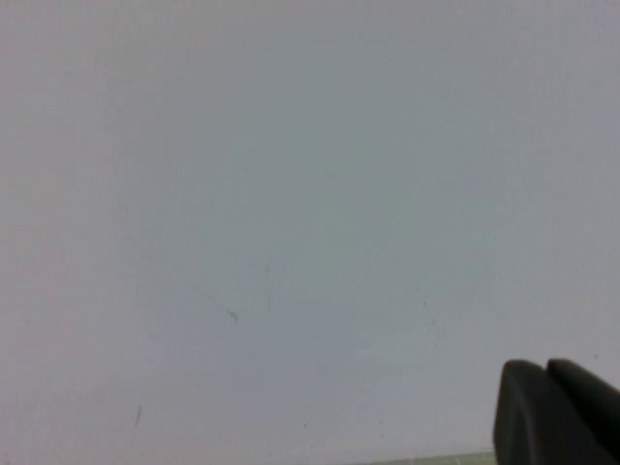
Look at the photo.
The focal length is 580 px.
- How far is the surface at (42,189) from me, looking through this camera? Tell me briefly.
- I'd say 0.503 m.
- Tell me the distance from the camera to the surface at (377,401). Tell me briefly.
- That's 0.558 m.
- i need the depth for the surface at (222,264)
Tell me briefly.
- Estimated at 0.522 m.
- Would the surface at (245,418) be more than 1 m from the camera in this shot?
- No.
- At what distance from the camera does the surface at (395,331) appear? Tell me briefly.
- The camera is 0.543 m from the surface at (395,331).
